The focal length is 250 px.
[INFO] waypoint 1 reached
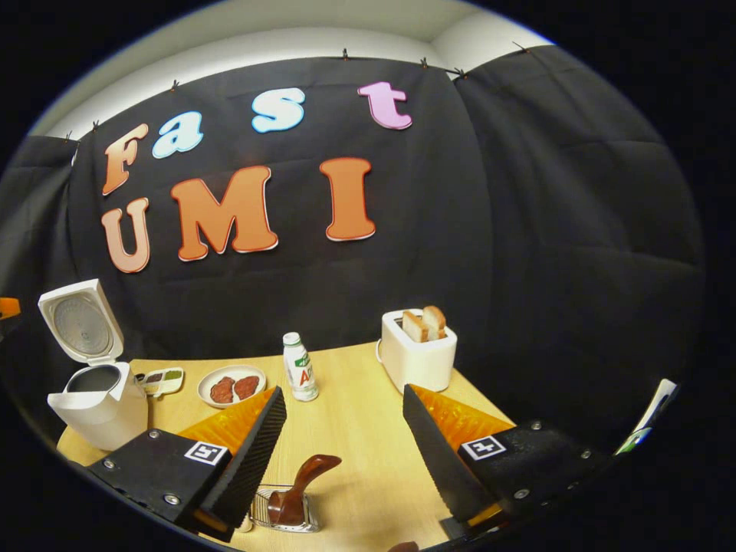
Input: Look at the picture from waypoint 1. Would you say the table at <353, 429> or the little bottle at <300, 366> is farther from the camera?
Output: little bottle
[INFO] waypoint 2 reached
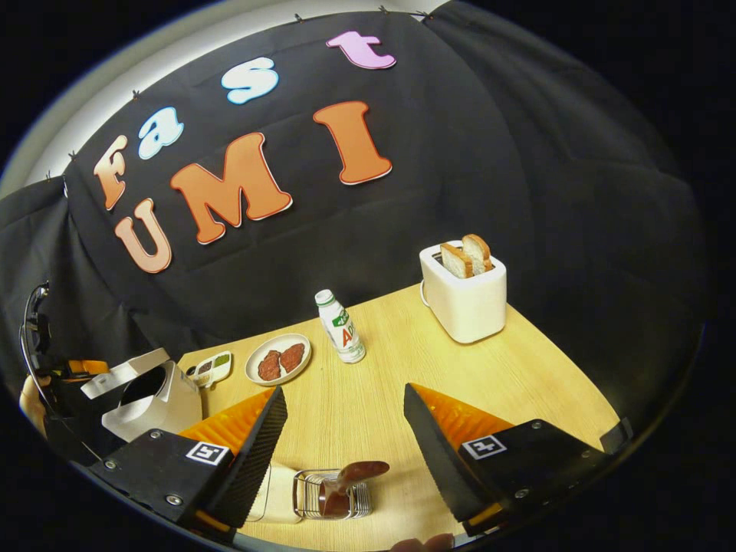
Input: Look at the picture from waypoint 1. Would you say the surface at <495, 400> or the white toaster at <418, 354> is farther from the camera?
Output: surface at <495, 400>
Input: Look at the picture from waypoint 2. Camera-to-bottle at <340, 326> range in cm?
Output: 47.3
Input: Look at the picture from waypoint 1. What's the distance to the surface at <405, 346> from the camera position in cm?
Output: 45.4
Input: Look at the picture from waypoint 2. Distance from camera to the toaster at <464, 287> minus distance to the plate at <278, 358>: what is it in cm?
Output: -21.6
